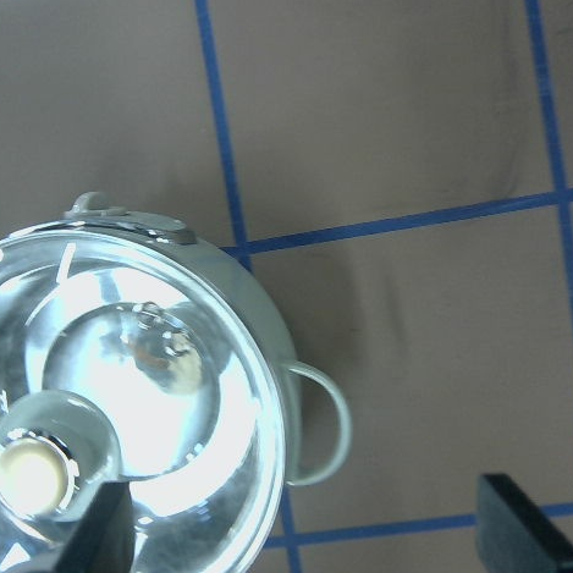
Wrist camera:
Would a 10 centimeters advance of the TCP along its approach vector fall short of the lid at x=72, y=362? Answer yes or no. yes
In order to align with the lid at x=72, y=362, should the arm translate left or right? left
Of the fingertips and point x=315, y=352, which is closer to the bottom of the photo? the fingertips
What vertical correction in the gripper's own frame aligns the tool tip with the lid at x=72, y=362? down by 2.6 centimeters
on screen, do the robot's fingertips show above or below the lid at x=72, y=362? below
